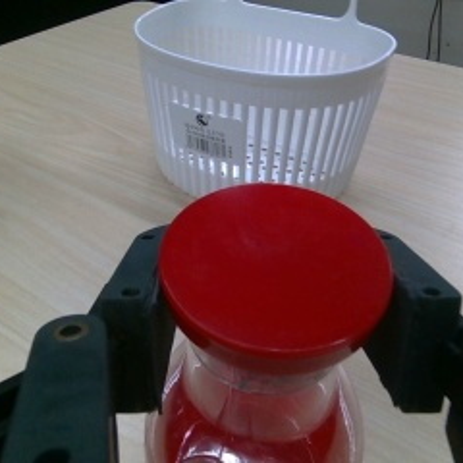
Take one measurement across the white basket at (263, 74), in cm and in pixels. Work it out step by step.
Physical span ≈ 13.6 cm
Edge pixels: (147, 98), (377, 98)
Span in pixels = 377 - 147 = 230 px
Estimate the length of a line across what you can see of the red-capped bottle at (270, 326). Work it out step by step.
Physical span ≈ 2.8 cm
Edge pixels: (176, 320), (366, 334)
Span in pixels = sqrt((366 - 176)^2 + (334 - 320)^2) = 191 px
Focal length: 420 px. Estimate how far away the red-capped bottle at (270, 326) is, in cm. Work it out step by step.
Depth = focal length * physical span / span in pixels = 420 * 2.8 / 191 = 6.2 cm
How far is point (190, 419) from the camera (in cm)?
8.5
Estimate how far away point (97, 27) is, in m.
0.56
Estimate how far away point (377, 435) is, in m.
0.18
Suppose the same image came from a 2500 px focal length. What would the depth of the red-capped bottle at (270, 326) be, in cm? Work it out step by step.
Depth = focal length * physical span / span in pixels = 2500 * 2.8 / 191 = 36.6 cm
